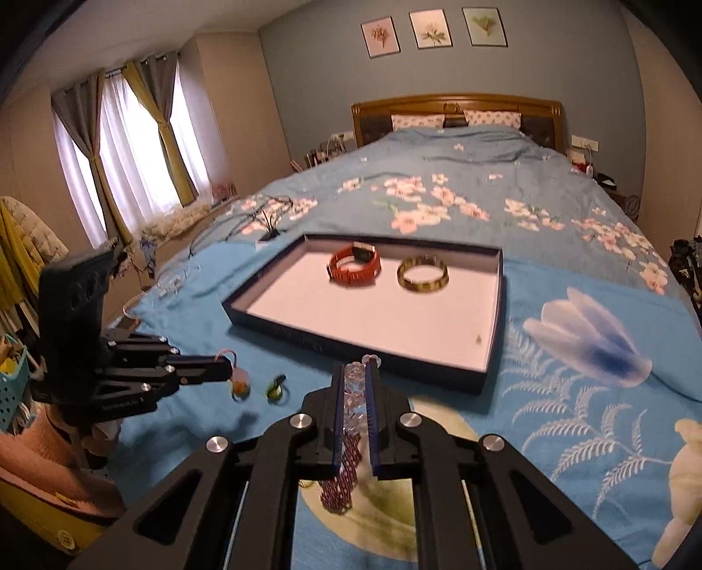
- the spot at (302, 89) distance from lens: 209.6 cm.
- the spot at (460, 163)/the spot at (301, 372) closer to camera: The spot at (301, 372).
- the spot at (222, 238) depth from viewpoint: 89.2 cm.
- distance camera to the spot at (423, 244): 33.6 cm.
